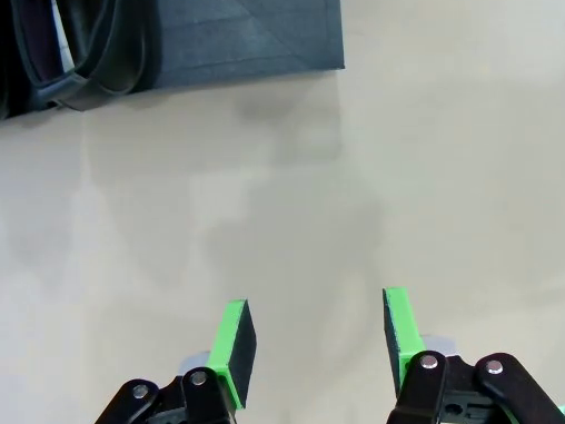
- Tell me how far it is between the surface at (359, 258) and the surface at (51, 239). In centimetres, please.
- Straight line: 28.7 centimetres.
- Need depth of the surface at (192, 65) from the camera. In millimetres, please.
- Approximately 264 millimetres.
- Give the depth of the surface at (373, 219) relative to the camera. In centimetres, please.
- I'd say 34.2 centimetres.
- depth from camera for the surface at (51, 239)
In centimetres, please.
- Looks like 34.1 centimetres.
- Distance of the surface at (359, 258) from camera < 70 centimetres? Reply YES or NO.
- YES
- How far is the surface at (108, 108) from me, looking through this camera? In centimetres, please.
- Somewhere near 32.6 centimetres.
